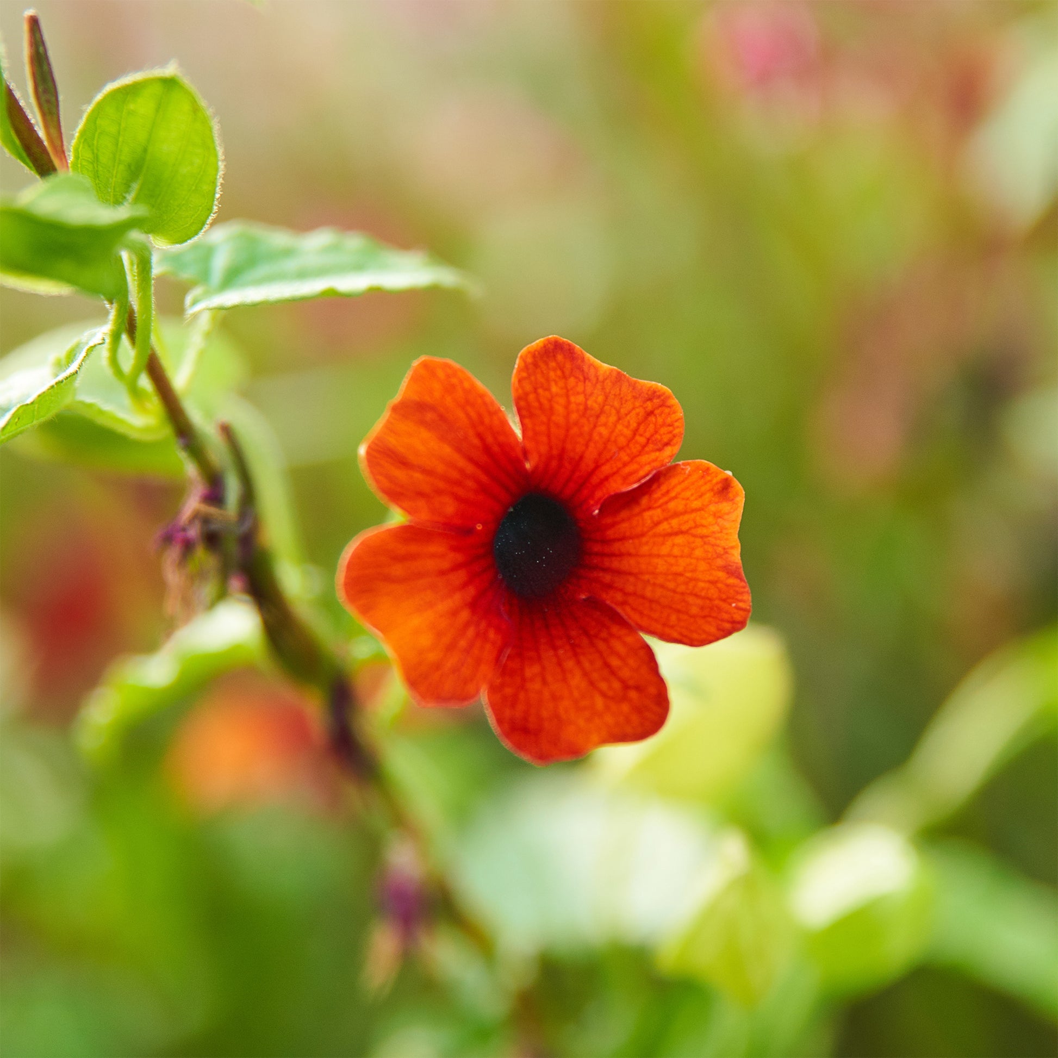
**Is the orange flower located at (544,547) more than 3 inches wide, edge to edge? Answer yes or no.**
no

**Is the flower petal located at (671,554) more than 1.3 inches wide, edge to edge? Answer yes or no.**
no

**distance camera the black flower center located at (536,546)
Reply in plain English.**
5.6 inches from the camera.

